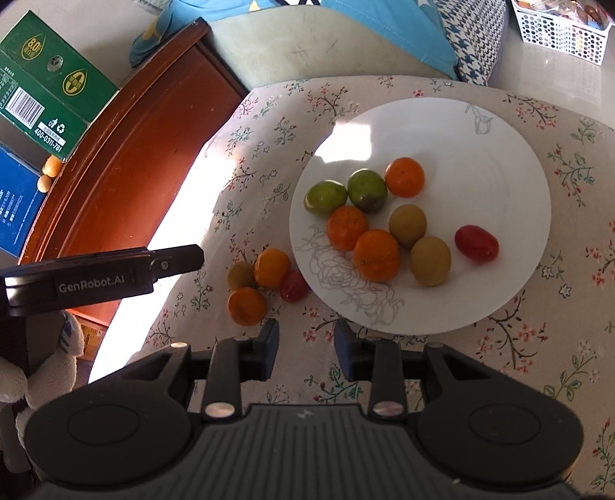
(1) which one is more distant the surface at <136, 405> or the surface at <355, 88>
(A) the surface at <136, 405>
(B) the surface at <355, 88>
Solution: B
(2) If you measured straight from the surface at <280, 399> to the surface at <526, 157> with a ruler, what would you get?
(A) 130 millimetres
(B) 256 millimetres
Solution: B
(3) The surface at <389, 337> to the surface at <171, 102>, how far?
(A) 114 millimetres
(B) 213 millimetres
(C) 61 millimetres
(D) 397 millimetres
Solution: D
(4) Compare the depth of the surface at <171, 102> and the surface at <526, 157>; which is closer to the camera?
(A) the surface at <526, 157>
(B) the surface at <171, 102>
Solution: A
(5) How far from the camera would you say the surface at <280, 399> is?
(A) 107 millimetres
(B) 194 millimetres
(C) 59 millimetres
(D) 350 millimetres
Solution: B
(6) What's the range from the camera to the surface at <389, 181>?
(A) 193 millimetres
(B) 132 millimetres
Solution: A
